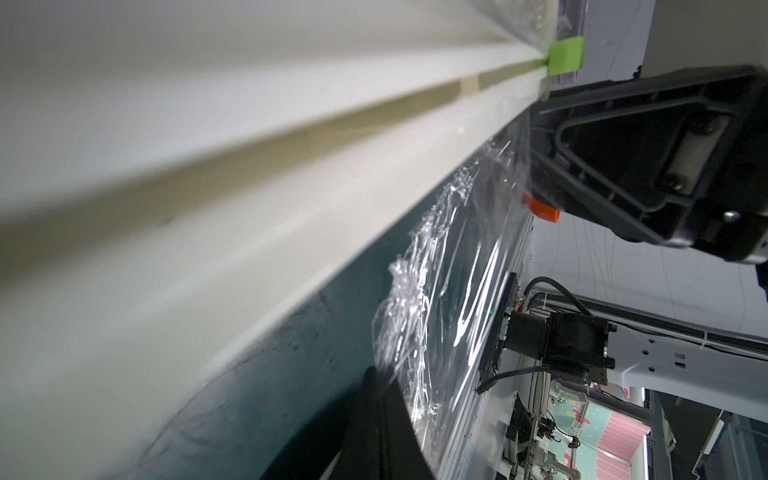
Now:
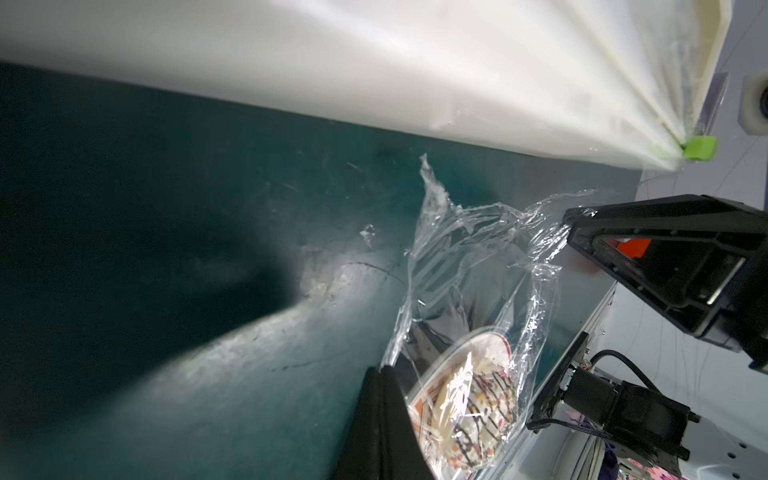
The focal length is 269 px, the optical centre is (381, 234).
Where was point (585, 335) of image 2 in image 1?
[513, 275]
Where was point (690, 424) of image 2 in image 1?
[610, 334]
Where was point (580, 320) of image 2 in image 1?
[506, 262]
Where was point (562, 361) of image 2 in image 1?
[497, 313]
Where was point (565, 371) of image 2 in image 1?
[501, 321]
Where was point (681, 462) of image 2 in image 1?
[608, 371]
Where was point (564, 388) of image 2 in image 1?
[503, 338]
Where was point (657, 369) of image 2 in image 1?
[581, 271]
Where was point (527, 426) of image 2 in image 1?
[477, 391]
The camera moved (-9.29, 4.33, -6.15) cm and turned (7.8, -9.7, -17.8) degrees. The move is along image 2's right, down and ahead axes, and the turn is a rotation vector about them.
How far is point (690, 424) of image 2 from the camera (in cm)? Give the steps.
Same point in image 1: (610, 334)
Lens distortion: small, but non-square pixels can throw off triangulation
Estimated depth: about 35.5 cm
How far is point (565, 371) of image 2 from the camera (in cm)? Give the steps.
Same point in image 1: (501, 321)
Lens distortion: small, but non-square pixels can throw off triangulation
Estimated depth: about 44.1 cm
